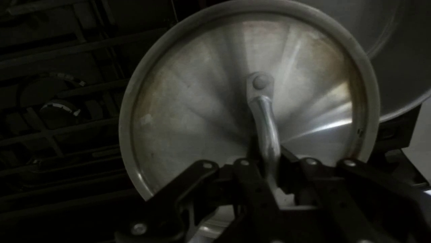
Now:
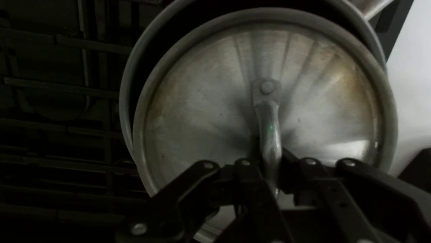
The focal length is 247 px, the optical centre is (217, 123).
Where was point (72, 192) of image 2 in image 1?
hidden
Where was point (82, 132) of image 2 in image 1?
hidden
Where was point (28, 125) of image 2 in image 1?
hidden
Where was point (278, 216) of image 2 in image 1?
on the gripper
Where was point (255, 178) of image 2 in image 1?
on the gripper
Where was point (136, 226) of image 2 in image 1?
on the gripper
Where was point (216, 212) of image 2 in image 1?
on the gripper
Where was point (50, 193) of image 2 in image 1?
hidden
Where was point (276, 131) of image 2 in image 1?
moved
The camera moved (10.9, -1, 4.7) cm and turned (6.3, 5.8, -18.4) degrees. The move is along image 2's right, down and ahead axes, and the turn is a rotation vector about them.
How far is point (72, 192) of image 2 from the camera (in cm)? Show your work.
Match in image 1: hidden, so can't triangulate
Estimated depth ≈ 34.0 cm
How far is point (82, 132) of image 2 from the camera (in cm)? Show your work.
Match in image 1: hidden, so can't triangulate
Estimated depth ≈ 30.0 cm
